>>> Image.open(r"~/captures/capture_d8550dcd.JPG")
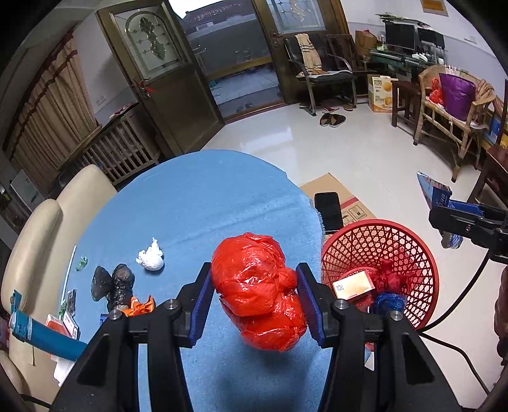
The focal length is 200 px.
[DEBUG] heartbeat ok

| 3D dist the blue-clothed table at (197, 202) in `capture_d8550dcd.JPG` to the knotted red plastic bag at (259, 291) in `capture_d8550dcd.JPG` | 38.6 centimeters |
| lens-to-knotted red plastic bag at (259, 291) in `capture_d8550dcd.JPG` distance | 8.5 centimeters |
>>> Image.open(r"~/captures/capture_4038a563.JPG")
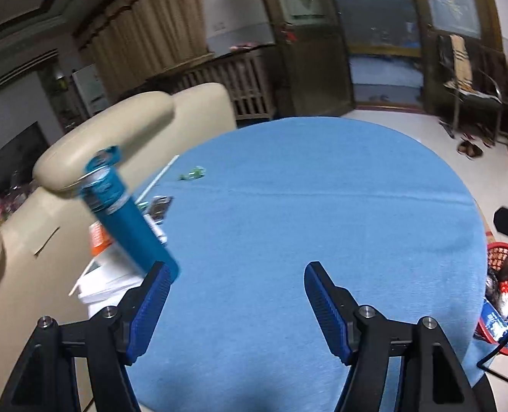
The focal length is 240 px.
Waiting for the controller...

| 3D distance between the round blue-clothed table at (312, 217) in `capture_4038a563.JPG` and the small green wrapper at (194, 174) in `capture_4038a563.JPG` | 36.2 centimeters |
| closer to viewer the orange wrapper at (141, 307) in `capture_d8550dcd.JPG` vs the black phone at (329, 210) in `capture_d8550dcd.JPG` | The orange wrapper |
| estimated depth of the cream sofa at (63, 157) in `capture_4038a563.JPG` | 44.0 centimeters |
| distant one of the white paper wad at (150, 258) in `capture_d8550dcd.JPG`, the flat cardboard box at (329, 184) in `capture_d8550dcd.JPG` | The flat cardboard box |
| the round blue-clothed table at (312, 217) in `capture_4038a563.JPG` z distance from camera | 40.8 centimeters |
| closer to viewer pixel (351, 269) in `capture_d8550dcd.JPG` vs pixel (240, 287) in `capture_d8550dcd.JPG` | Pixel (240, 287) in `capture_d8550dcd.JPG` |
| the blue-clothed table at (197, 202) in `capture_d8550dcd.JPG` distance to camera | 44.1 centimeters |
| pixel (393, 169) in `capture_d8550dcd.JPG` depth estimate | 109.1 centimeters |
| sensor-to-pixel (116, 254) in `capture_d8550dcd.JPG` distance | 42.4 centimeters |
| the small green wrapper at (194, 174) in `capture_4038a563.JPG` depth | 62.6 centimeters |
